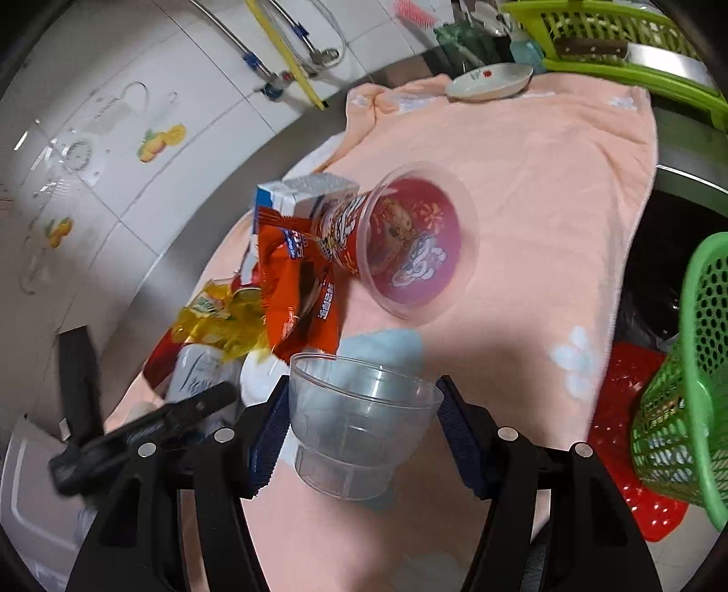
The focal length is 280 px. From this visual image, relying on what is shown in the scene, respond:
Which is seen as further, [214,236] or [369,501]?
[214,236]

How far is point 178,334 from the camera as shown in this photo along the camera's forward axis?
0.244m

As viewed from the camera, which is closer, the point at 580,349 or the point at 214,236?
the point at 580,349

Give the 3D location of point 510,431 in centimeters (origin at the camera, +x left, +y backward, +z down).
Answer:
(-4.7, -7.4, 3.8)

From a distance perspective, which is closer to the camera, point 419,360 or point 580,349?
point 580,349

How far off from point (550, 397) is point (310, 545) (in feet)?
0.530

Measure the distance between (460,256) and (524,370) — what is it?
0.098 m

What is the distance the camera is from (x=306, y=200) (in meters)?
0.193

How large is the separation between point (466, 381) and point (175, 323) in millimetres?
285

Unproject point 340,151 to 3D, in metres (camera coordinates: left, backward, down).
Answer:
(0.042, -0.459, -0.293)

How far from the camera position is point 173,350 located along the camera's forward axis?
23.7 centimetres

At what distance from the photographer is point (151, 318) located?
1.258ft

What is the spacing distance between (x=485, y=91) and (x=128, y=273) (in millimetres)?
680

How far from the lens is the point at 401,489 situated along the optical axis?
12.6 centimetres

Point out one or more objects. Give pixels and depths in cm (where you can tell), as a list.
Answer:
- green basket [686,378]
- red printed cup [404,241]: 19.8 cm
- clear plastic cup [359,418]
- white dish [492,79]
- orange-red wrapper [296,283]: 15.9 cm

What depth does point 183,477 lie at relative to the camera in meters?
0.057

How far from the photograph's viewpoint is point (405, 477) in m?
0.129

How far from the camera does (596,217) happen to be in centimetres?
14.5
